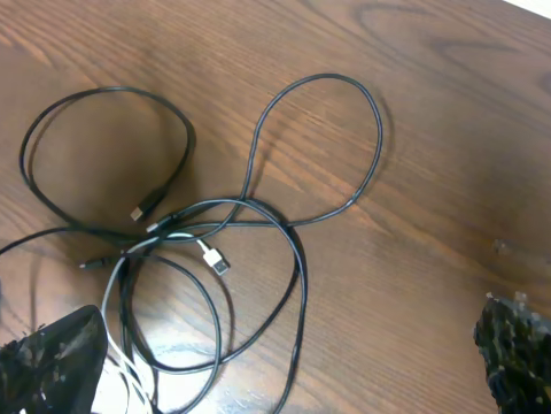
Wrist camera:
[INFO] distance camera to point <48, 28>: 46.9 centimetres.
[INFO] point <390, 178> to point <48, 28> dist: 46.0 centimetres.
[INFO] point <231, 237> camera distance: 39.7 centimetres.
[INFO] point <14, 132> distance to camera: 43.2 centimetres.
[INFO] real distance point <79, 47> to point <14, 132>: 12.9 centimetres.
